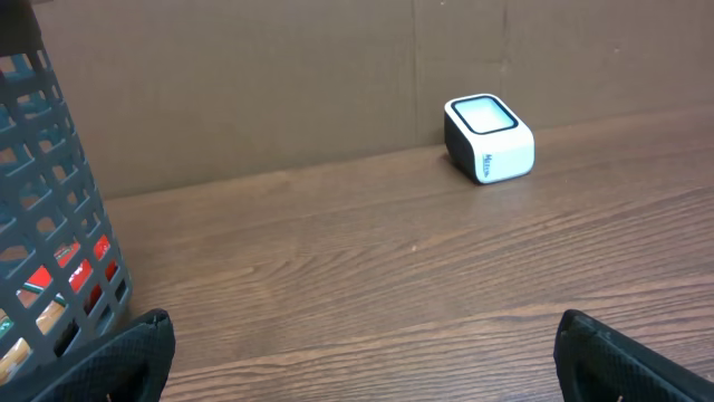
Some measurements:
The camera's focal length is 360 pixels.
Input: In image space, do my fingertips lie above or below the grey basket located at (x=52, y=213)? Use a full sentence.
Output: In the 2D image, the fingertips are below the grey basket located at (x=52, y=213).
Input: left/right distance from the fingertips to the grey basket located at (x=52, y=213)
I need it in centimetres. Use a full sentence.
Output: Lining my fingers up with the grey basket located at (x=52, y=213) takes a sideways move of 19.9 cm left.
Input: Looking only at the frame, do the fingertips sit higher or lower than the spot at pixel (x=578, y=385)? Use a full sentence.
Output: The fingertips are higher in the frame.
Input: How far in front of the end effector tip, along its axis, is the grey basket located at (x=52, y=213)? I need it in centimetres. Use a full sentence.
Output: Depth-wise, along the approach, the grey basket located at (x=52, y=213) lies in front of the fingers by 13.5 cm.
